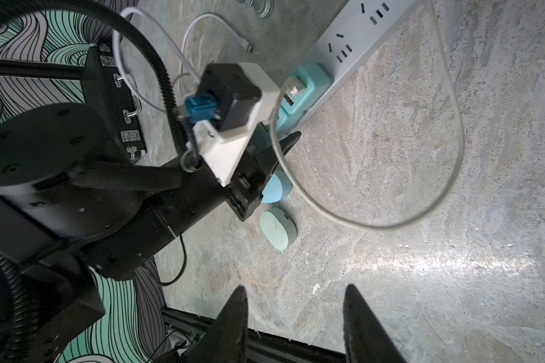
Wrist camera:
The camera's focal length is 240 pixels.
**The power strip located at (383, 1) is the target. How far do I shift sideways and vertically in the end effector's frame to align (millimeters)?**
Right: 80 mm, up: 107 mm

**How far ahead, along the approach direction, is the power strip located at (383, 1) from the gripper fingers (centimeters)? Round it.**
19 cm

